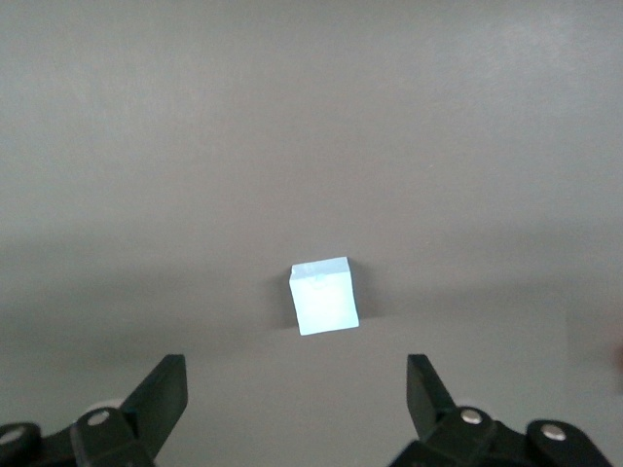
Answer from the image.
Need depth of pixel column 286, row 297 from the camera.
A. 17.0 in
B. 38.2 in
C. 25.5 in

A.

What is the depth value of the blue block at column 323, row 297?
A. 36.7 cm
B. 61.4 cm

A.

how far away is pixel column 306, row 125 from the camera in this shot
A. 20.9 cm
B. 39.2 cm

B.

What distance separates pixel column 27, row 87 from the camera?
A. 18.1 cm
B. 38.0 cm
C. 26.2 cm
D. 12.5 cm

B.

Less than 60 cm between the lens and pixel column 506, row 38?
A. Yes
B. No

A.

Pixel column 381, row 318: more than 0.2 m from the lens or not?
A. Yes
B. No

A.

